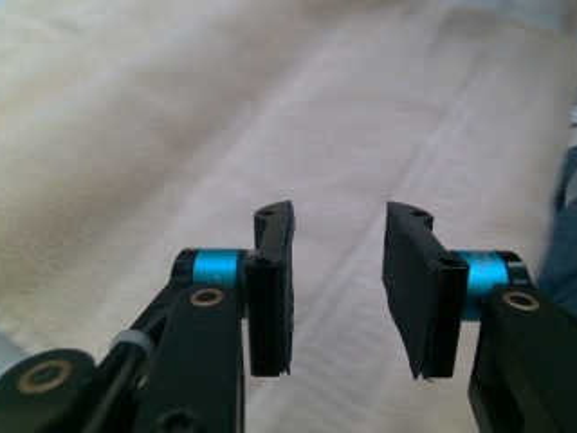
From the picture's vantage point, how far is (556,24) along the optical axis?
0.918 ft

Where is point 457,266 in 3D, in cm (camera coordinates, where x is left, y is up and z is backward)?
(-3.2, -0.9, -7.3)

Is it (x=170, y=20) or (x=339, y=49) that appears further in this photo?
(x=170, y=20)

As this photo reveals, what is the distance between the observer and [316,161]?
0.704 ft

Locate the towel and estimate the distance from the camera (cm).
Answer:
(192, 136), 23.1 cm

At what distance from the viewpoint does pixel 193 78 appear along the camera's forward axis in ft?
0.868

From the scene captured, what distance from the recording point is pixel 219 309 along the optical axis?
0.223ft

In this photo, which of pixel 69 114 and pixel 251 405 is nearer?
pixel 251 405

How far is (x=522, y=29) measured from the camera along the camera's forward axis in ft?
0.917

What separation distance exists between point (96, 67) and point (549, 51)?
31.6 cm

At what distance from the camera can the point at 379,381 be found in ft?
0.485

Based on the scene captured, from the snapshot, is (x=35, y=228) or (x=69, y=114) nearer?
(x=35, y=228)

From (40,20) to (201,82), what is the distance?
167 millimetres

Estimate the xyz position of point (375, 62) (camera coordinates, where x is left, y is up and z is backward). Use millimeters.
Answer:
(-60, 105, -264)

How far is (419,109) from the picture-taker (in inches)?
9.27

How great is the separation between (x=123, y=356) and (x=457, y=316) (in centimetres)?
6.0

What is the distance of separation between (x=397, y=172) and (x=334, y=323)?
0.091m

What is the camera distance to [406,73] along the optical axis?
256mm
